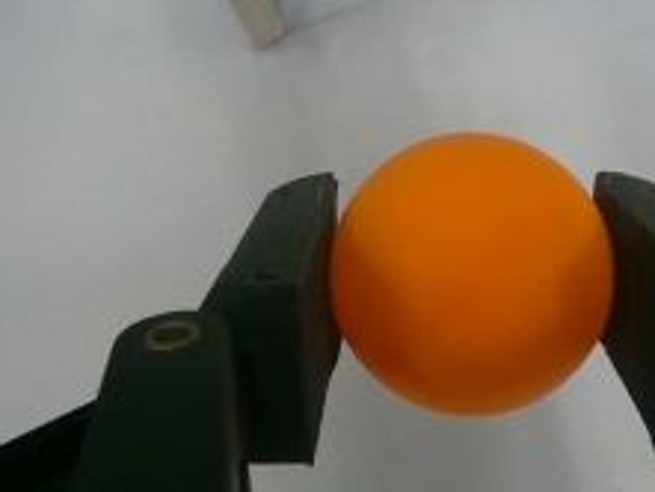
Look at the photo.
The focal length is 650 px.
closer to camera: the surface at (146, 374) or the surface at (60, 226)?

The surface at (146, 374)

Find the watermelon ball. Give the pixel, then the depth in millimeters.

Not in this picture

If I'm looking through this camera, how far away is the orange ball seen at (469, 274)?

86 mm

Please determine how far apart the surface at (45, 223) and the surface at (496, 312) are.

197 mm

